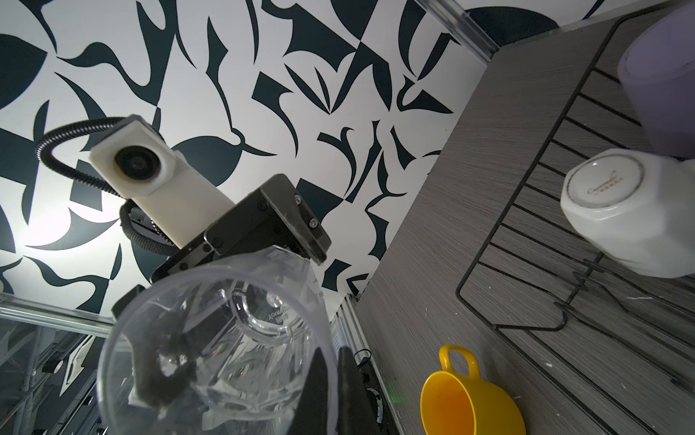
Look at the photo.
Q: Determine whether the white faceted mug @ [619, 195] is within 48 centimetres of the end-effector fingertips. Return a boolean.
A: True
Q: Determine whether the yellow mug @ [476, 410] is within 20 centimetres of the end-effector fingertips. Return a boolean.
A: False
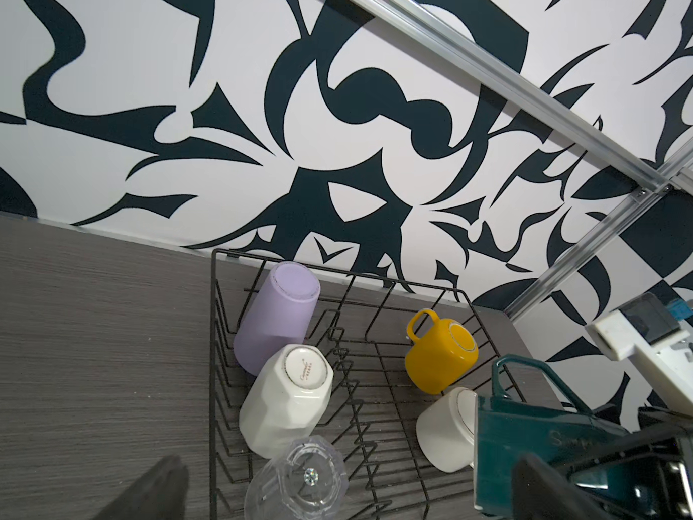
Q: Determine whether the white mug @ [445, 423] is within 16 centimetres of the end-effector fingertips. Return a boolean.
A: False
